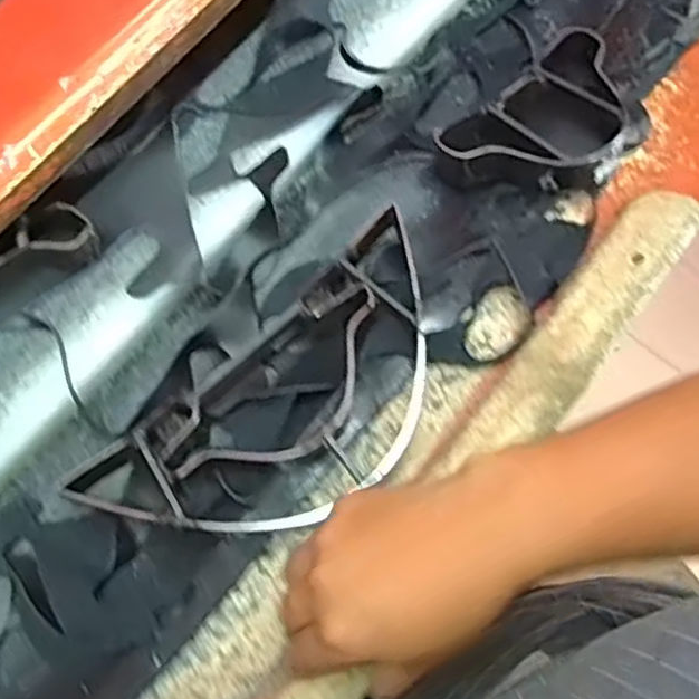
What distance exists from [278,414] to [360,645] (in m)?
0.169

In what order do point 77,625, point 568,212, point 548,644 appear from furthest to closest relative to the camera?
1. point 568,212
2. point 548,644
3. point 77,625

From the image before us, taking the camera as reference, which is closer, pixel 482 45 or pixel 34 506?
pixel 34 506

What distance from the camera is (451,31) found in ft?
1.910

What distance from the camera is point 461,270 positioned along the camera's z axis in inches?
19.82

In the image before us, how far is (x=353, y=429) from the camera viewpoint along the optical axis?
474 mm

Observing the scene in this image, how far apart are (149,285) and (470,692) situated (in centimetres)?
31.0

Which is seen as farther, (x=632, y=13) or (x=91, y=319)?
(x=632, y=13)

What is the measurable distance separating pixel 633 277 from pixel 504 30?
0.227 m

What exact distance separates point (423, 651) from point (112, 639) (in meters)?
0.189

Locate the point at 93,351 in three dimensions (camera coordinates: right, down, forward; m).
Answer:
(-0.156, 0.001, 0.453)

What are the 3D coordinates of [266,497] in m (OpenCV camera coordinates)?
(-0.051, 0.087, 0.457)

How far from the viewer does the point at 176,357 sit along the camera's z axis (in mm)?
486

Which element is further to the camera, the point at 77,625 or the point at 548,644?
the point at 548,644

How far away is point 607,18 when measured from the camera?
583 mm

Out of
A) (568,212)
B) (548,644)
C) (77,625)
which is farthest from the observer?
(568,212)

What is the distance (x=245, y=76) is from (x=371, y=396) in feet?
0.750

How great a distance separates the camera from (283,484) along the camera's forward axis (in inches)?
18.27

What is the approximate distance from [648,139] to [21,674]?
0.522m

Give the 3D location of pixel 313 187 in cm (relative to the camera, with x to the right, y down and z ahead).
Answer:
(-2.7, -11.2, 53.0)

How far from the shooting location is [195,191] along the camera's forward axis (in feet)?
1.605

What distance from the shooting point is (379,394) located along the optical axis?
1.577ft

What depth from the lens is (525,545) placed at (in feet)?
1.088
